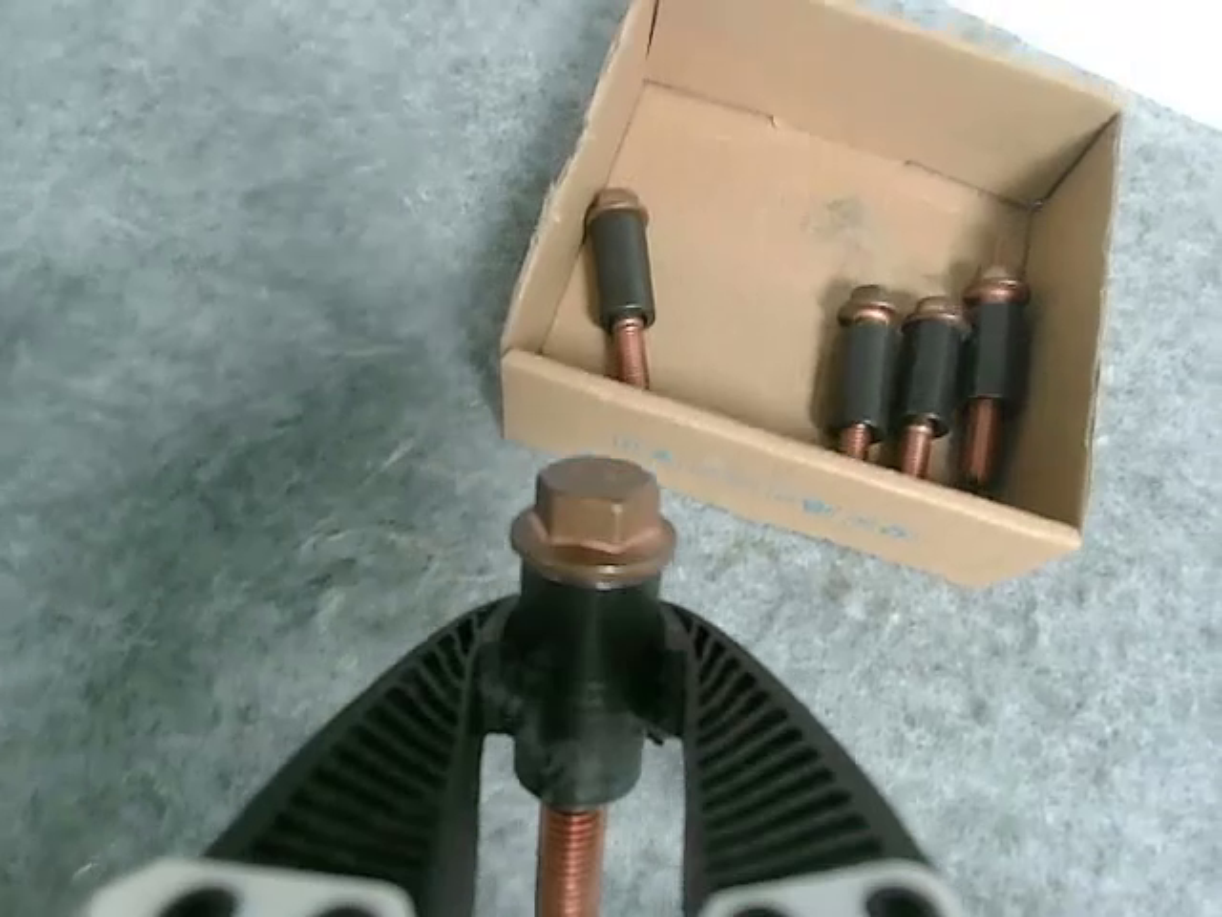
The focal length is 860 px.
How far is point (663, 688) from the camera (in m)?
0.109
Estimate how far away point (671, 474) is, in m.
0.245
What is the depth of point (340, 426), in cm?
25.3
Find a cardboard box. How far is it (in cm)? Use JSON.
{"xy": [812, 148], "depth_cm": 30.9}
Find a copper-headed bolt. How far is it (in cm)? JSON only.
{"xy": [617, 218], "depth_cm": 26.6}
